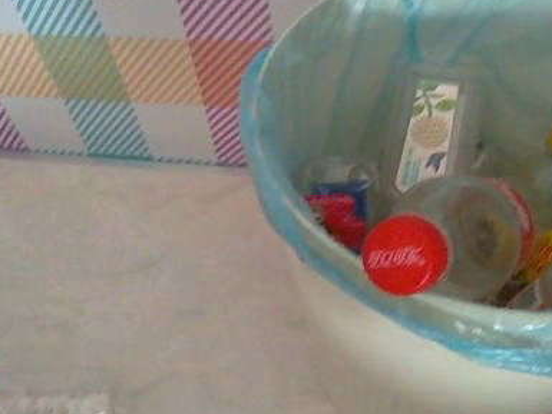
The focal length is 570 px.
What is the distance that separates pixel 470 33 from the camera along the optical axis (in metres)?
0.398

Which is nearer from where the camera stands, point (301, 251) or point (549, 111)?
point (301, 251)

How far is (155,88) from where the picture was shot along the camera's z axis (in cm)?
62.8

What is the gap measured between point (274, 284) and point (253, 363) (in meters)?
0.087

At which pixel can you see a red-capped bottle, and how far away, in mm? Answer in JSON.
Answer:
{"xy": [407, 252], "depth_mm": 203}

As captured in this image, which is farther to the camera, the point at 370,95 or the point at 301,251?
the point at 370,95

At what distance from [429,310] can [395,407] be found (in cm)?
17.5

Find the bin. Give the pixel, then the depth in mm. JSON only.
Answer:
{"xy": [402, 378], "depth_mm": 314}

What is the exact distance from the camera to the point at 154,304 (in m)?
0.574

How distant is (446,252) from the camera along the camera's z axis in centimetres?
20.9

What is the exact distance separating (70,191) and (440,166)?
471 mm

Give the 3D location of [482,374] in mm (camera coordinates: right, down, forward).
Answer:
(101, 82, 271)

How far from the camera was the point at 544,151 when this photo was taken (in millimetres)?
420

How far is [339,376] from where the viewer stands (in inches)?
15.39

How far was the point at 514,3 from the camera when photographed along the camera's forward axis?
14.78 inches

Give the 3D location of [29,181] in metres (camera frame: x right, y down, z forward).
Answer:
(-0.306, -0.031, 0.701)

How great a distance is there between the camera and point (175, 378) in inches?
20.55

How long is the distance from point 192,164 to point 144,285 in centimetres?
18.8

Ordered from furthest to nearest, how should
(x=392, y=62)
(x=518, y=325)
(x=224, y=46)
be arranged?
(x=224, y=46)
(x=392, y=62)
(x=518, y=325)
